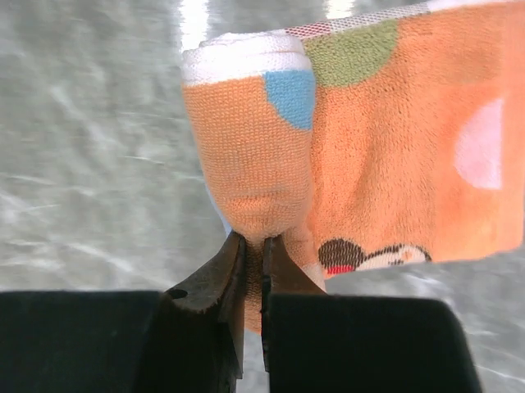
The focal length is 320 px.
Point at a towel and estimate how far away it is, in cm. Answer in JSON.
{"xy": [362, 138], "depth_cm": 14.8}
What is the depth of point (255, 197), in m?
0.122
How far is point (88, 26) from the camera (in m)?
0.151
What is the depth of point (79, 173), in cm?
17.5
